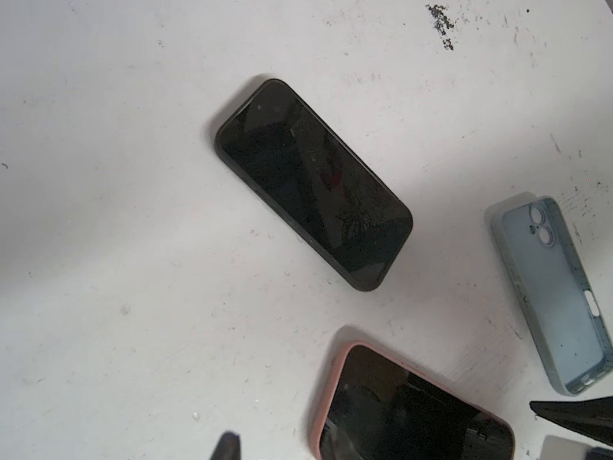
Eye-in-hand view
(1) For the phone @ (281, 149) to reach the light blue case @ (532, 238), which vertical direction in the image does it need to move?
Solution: down
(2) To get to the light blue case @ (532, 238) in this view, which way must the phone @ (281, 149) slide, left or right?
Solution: right
